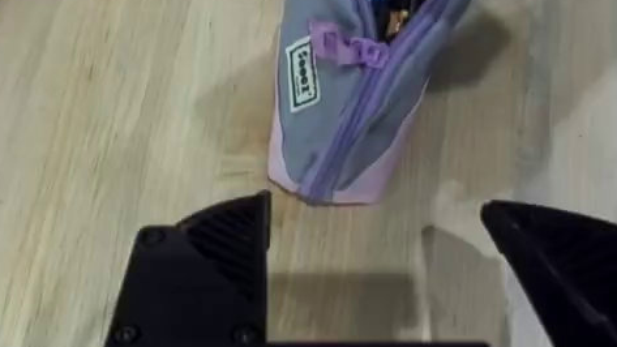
Of the pouch at <360, 76> and pixel <493, 269>, the one with the larger depth is pixel <493, 269>.
The distance separating pixel <493, 269> and the pouch at <360, 76> is roughly 15.0 cm.
Pixel <393, 261> is at a depth of 29.0 cm.
